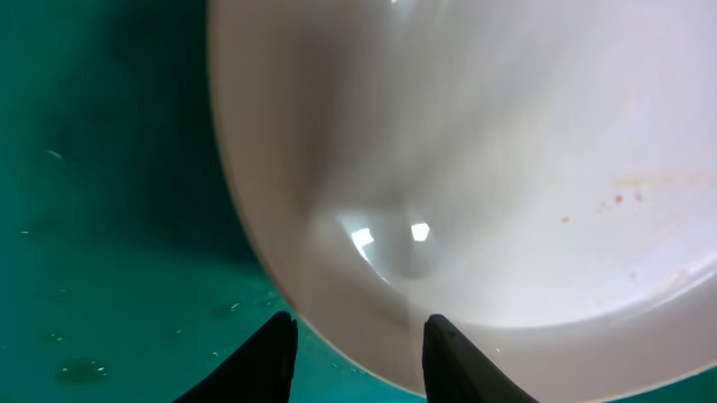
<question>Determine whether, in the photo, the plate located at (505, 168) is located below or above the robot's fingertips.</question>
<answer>Above</answer>
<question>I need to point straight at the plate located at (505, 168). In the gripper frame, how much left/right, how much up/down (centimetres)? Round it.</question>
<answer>4 cm to the right and 4 cm up</answer>
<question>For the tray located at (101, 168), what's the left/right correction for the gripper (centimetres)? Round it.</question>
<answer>6 cm to the left</answer>
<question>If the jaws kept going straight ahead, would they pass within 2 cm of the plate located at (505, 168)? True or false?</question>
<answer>False</answer>
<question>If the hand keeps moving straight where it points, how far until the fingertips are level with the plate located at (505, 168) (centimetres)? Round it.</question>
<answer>2 cm</answer>
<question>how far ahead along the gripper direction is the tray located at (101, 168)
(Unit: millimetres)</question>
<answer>8 mm</answer>
